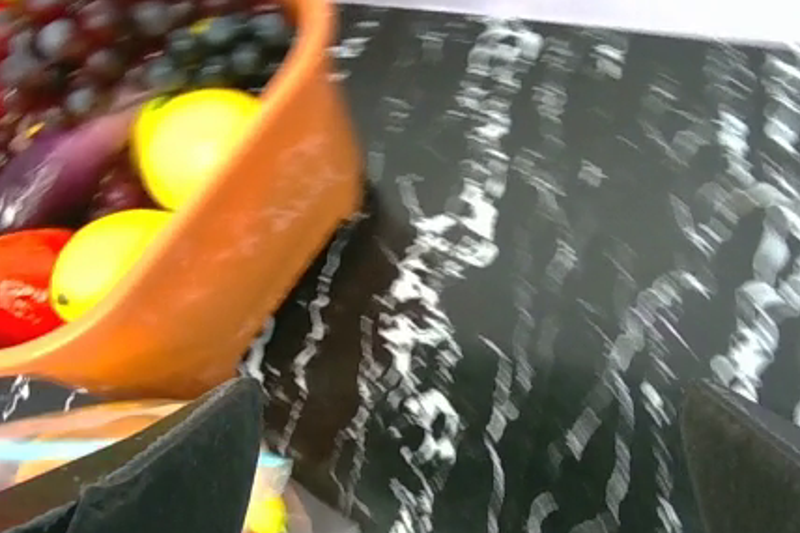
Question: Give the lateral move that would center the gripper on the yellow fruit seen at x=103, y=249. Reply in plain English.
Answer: From here, 18.0 cm left.

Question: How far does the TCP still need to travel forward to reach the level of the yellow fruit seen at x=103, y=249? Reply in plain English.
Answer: Close to 16.8 cm.

